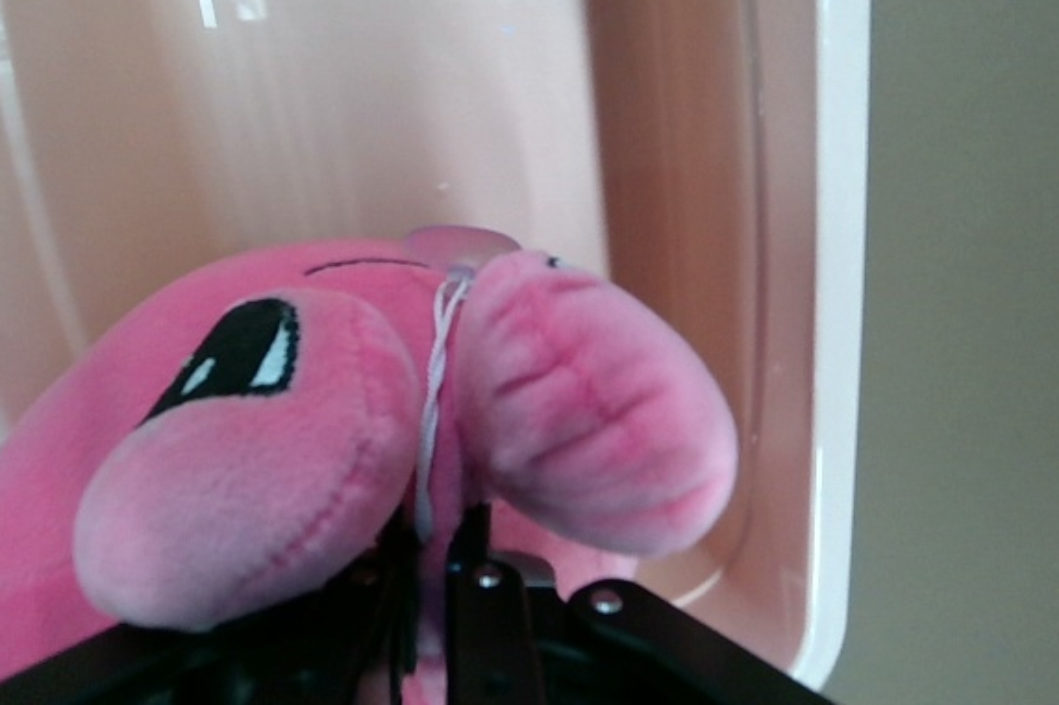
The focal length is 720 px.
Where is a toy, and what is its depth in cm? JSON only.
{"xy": [241, 433], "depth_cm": 10.0}
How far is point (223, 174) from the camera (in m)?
0.304
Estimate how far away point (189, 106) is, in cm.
29.2
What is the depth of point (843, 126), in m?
0.186
